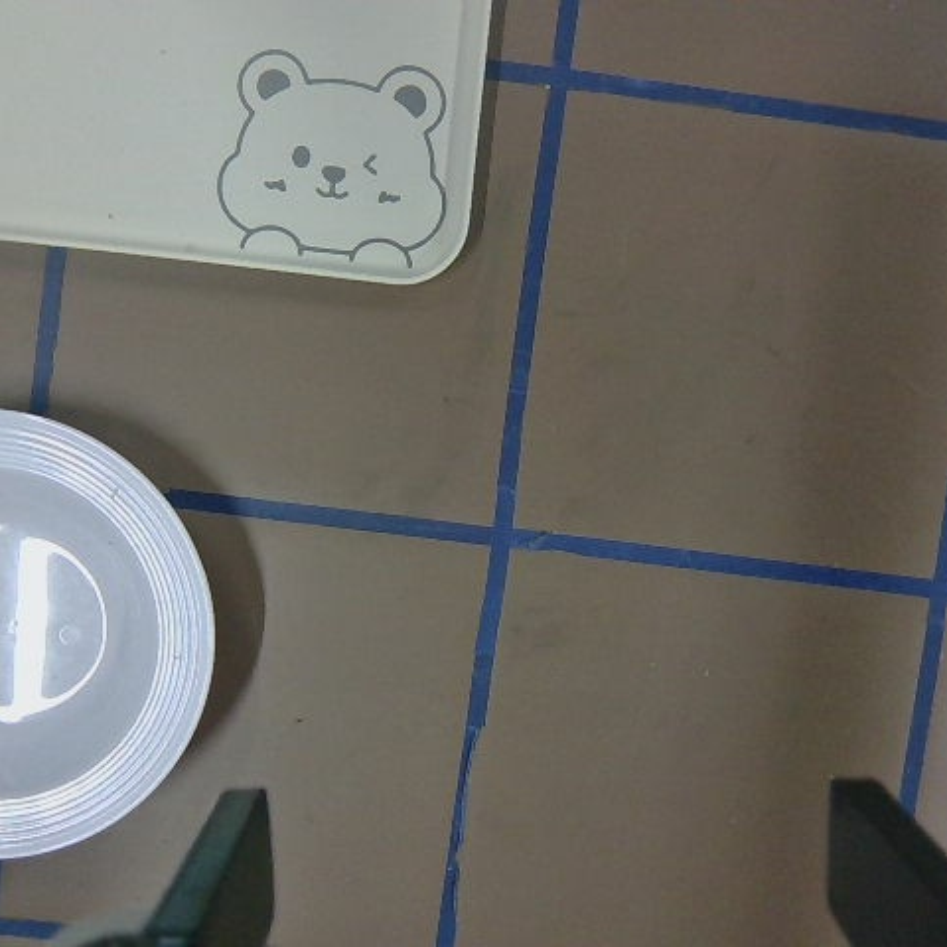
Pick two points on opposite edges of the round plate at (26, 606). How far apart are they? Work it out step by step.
Real size ≈ 22.1 cm
Edges: (26, 415), (26, 855)
Size in pixels = 855 - 415 = 440 px
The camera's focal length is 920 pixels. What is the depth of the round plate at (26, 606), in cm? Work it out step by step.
Distance = focal length * real size / size in pixels = 920 * 22.1 / 440 = 46.2 cm
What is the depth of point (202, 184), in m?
0.468
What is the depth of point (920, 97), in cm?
47.7
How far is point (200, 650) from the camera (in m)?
0.456
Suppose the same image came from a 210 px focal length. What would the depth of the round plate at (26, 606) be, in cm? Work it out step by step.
Distance = focal length * real size / size in pixels = 210 * 22.1 / 440 = 10.5 cm
